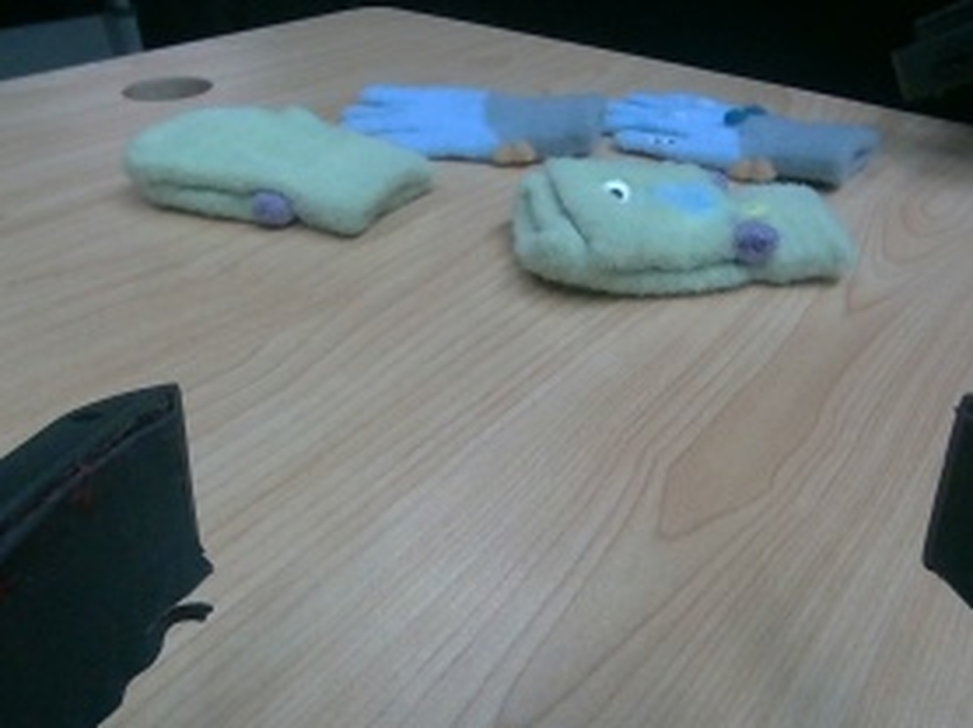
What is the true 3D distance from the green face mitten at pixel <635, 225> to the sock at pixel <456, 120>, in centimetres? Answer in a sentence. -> The distance separating the green face mitten at pixel <635, 225> and the sock at pixel <456, 120> is roughly 15.5cm.
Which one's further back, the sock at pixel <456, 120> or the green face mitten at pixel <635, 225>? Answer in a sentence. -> For the sock at pixel <456, 120> versus the green face mitten at pixel <635, 225>, the deeper object is the sock.
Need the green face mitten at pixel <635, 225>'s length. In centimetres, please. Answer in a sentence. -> Measured along its longest side, the green face mitten at pixel <635, 225> is about 11.7cm.
